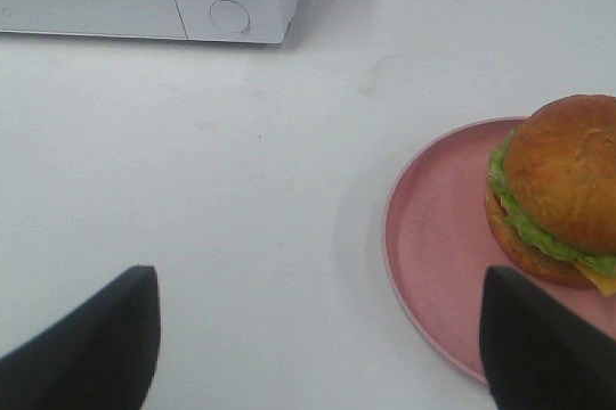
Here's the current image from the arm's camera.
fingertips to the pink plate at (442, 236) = 28.6 cm
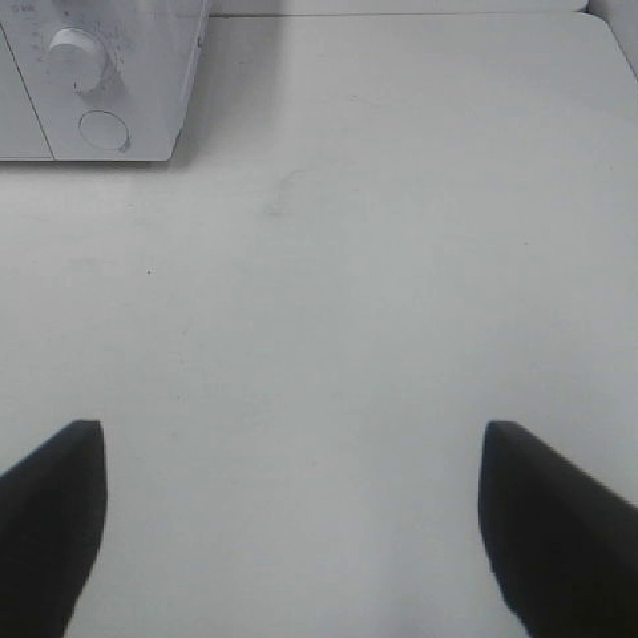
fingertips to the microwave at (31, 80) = 43.0 cm
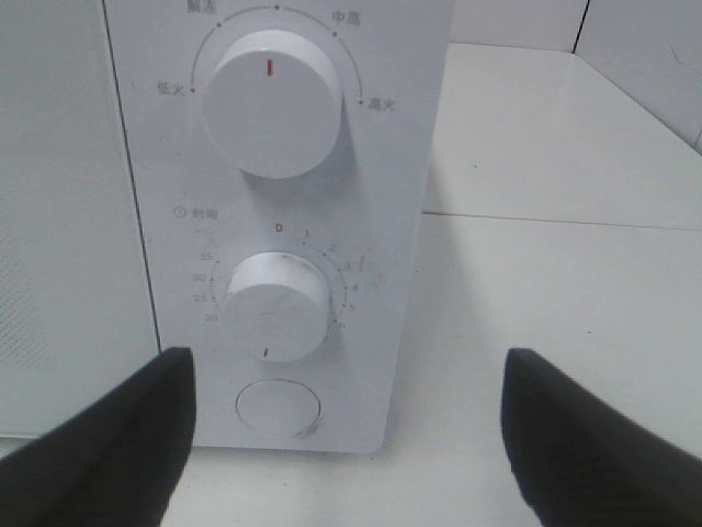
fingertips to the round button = 12.1 cm
